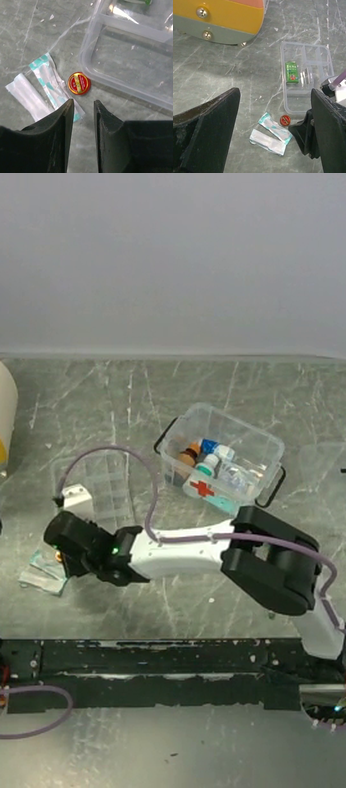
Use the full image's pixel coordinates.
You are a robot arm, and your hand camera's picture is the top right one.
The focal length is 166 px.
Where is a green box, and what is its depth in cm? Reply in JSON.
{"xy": [292, 72], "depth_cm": 44.8}
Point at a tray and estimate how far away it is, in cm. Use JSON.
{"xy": [305, 75], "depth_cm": 48.3}
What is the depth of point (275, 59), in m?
0.476
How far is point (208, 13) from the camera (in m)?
0.320
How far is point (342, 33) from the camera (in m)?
0.590
